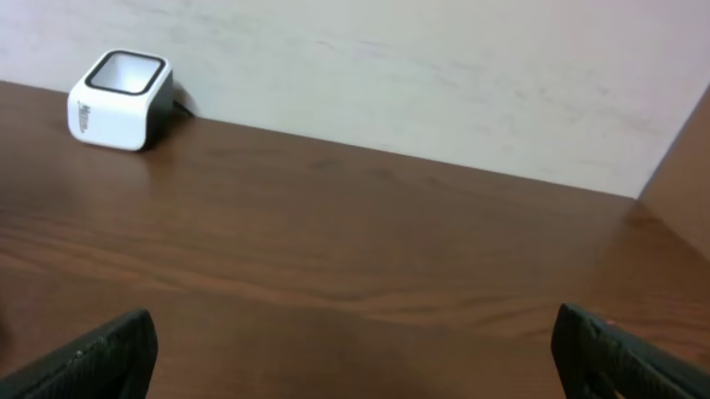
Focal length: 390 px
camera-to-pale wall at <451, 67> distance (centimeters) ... 55
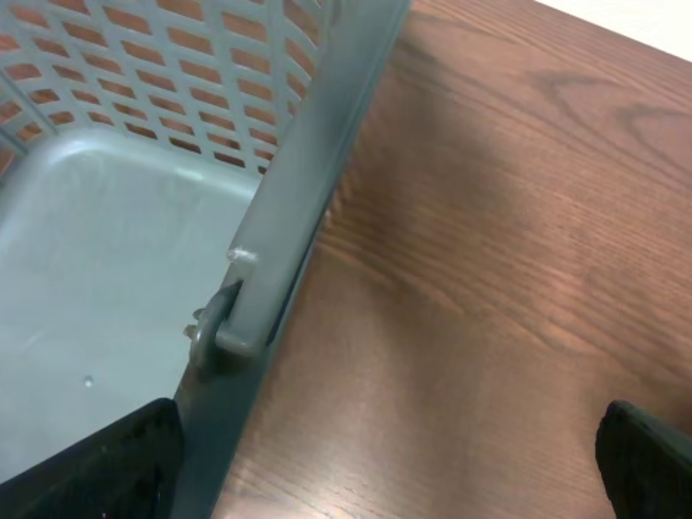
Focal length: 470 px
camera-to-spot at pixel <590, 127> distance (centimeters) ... 44
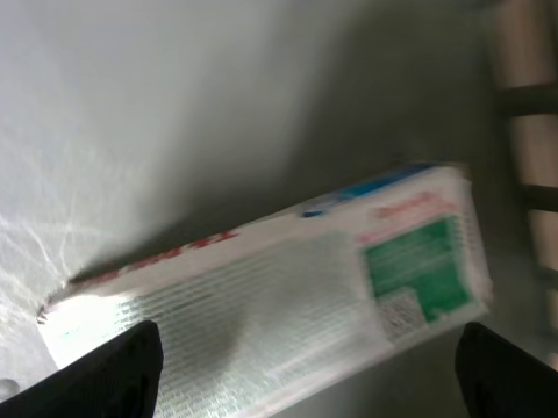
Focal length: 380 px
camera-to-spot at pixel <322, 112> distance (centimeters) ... 13
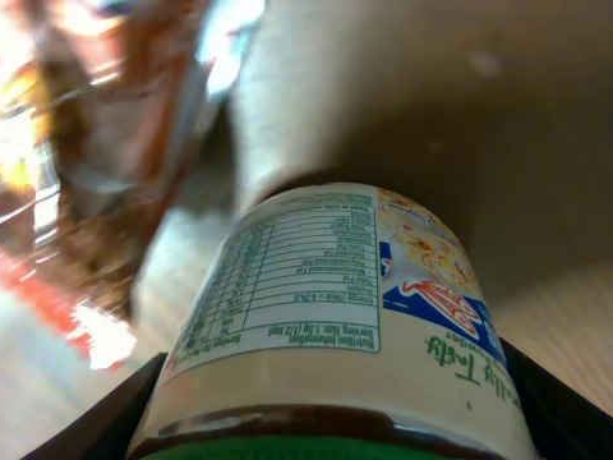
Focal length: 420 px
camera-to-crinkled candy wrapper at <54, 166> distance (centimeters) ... 8
